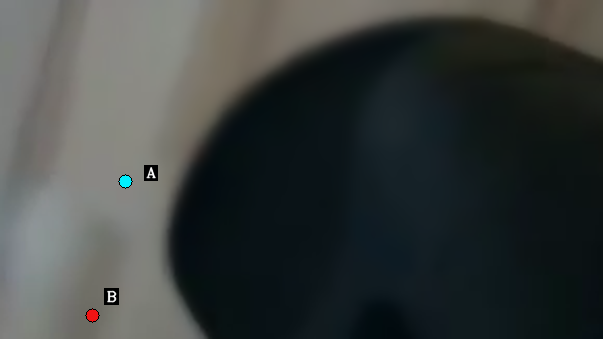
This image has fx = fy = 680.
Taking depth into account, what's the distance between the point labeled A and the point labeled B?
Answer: 1.9 inches
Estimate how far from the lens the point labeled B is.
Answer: I'd say 9.0 inches.
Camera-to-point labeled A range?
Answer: Close to 8.6 inches.
